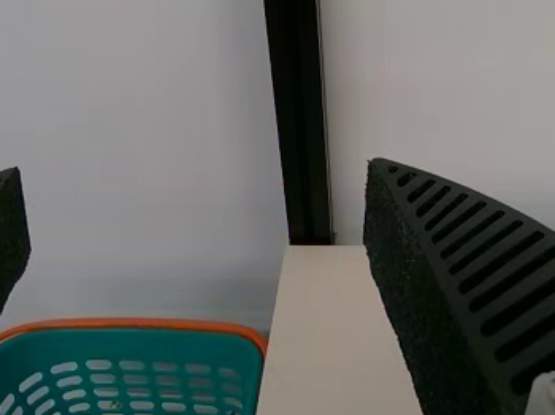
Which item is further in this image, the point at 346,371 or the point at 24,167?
the point at 24,167

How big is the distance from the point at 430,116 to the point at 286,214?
0.538ft

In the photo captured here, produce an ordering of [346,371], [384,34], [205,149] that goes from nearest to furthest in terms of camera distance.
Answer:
[346,371]
[384,34]
[205,149]

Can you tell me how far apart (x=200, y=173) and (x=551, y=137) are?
33.2cm

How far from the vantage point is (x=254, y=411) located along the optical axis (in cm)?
44.9

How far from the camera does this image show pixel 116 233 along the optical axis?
2.263 ft

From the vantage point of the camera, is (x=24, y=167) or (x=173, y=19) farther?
(x=24, y=167)

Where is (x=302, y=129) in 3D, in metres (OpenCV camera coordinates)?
(0.021, -0.070, 0.552)

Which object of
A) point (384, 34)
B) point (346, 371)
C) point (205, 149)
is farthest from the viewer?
point (205, 149)

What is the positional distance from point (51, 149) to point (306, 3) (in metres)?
0.313

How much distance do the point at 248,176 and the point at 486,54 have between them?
249 millimetres

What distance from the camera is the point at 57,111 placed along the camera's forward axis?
1.973ft

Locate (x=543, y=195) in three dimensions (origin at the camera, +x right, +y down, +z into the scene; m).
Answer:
(0.252, -0.012, 0.605)

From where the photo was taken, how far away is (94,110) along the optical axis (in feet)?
1.956

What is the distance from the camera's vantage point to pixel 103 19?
53.9 centimetres

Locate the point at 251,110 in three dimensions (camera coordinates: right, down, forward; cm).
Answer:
(-2.5, -9.2, 57.9)

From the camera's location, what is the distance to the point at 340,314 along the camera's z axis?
509mm

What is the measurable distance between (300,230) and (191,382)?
0.187 metres

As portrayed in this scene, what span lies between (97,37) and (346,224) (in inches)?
12.16

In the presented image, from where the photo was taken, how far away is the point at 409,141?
1.933ft

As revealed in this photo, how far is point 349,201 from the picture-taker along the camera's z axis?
63.4 cm

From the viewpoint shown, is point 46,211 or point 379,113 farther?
point 46,211

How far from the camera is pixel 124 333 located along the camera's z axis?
0.585 meters
